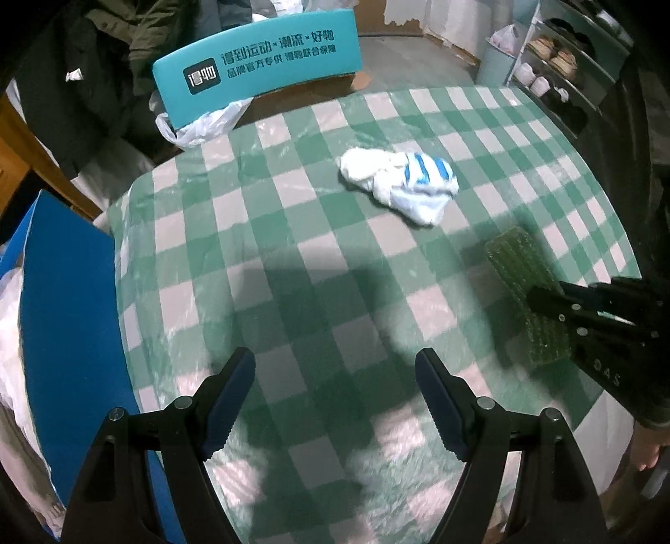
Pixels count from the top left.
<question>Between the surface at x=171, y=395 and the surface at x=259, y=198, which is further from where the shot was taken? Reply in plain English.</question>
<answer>It's the surface at x=259, y=198.</answer>
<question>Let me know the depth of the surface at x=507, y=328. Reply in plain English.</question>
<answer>Maybe 0.174 m.</answer>
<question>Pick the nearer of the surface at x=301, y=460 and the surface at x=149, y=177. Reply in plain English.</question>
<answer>I'd say the surface at x=301, y=460.</answer>
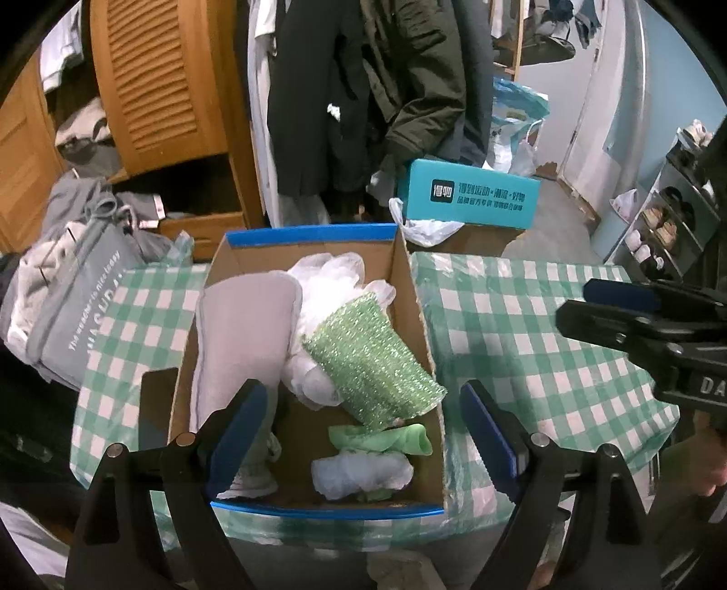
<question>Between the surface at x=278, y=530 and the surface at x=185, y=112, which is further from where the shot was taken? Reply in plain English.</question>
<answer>It's the surface at x=185, y=112.</answer>
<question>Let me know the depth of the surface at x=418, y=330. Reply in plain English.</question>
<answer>Maybe 0.256 m.</answer>
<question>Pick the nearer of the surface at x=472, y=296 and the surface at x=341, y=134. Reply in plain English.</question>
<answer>I'd say the surface at x=472, y=296.</answer>
